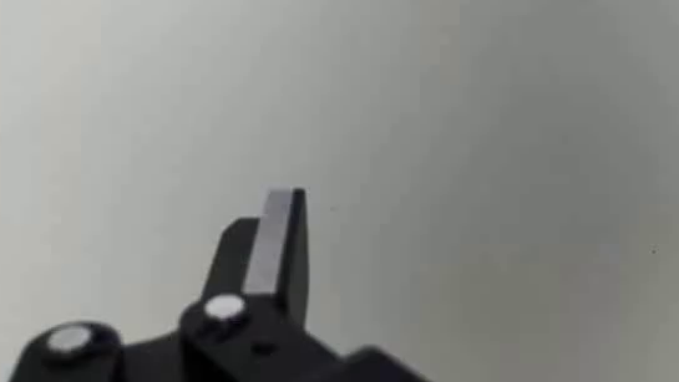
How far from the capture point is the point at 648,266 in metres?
0.43

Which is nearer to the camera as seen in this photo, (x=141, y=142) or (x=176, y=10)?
(x=176, y=10)

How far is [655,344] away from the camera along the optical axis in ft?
1.47

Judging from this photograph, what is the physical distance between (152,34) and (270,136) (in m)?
0.07

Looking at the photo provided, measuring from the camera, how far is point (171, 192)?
1.367ft

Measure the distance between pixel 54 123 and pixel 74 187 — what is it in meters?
0.03

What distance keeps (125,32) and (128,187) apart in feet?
0.25

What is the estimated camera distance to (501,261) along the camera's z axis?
1.411 ft

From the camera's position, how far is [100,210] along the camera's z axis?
0.42 meters

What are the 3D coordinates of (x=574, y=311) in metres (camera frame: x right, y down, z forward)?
(0.121, 0.061, 0.441)

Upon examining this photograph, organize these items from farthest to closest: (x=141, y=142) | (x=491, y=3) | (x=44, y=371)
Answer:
(x=141, y=142) > (x=491, y=3) > (x=44, y=371)

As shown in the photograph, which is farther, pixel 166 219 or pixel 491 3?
pixel 166 219

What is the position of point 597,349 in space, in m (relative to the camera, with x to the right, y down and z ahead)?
(0.135, 0.082, 0.451)

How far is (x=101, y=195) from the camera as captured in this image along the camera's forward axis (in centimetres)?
41.8

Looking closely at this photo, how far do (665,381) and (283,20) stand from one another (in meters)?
0.28

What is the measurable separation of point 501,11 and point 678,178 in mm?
123

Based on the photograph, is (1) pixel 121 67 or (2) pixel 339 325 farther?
(2) pixel 339 325

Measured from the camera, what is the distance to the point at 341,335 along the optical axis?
1.474ft

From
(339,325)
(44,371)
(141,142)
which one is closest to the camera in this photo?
(44,371)

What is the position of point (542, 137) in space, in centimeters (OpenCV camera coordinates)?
(9.7, -2.6, 40.2)

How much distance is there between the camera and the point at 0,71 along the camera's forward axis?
1.287 feet

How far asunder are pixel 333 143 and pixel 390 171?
31 millimetres

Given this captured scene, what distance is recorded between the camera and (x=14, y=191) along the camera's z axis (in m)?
0.42
